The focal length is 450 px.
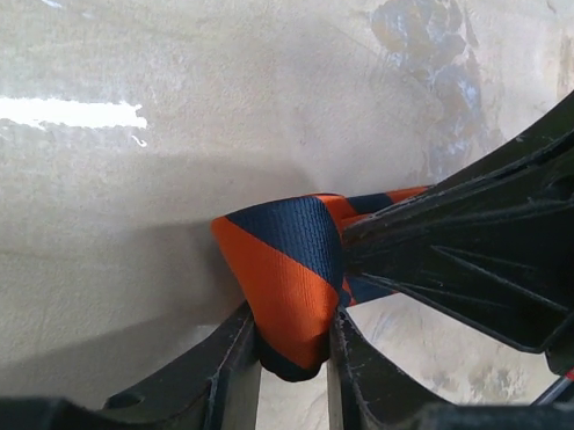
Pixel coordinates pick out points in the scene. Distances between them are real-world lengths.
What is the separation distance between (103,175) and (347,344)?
0.289ft

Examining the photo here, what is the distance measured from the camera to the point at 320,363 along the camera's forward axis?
11.8 centimetres

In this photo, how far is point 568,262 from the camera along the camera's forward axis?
5.40 inches

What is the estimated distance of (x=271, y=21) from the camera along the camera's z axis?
17.5 centimetres

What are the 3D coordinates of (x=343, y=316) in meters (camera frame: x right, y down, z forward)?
(0.016, 0.028, 0.122)

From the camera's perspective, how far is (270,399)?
18.0 cm

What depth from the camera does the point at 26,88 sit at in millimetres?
126

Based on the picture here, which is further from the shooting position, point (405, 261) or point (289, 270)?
point (405, 261)

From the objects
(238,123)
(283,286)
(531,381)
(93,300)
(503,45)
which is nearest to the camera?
(283,286)

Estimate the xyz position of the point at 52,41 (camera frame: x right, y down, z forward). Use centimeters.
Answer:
(-6.4, -4.7, 12.9)

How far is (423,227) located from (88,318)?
10.7cm

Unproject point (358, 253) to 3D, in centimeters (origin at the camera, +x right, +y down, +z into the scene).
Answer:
(2.5, 1.4, 15.8)

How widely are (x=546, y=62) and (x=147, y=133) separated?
0.32 metres

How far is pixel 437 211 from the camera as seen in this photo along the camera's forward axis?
0.14 m

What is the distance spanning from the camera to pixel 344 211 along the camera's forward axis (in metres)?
0.18

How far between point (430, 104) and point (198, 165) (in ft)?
0.47

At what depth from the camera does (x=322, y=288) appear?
0.12m

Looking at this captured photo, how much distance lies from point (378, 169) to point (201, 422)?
16.8cm

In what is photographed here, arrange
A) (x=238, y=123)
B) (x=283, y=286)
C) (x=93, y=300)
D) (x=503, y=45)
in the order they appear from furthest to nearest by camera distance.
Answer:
(x=503, y=45), (x=238, y=123), (x=93, y=300), (x=283, y=286)

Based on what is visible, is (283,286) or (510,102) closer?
(283,286)

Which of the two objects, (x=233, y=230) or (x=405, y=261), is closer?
(x=233, y=230)

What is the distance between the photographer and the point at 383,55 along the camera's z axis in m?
0.21

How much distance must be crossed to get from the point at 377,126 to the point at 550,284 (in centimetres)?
10.7
